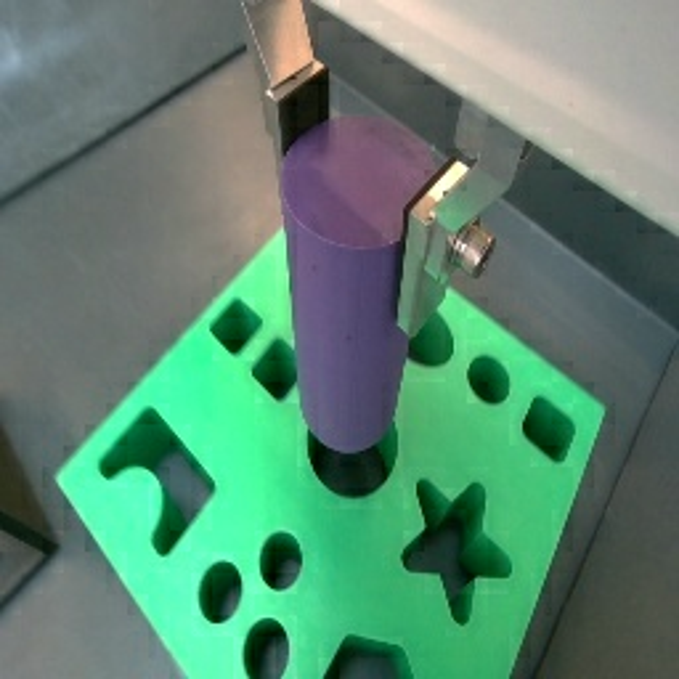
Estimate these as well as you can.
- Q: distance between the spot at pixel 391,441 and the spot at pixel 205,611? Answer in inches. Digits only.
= 4.9
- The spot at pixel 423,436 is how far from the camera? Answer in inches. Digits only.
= 9.4
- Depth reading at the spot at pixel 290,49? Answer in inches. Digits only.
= 5.2
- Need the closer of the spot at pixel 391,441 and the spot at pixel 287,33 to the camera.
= spot at pixel 287,33
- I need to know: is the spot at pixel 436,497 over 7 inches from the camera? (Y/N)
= Y.
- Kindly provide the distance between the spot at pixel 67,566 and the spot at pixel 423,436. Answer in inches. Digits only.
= 8.9
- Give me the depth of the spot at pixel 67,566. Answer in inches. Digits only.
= 10.0
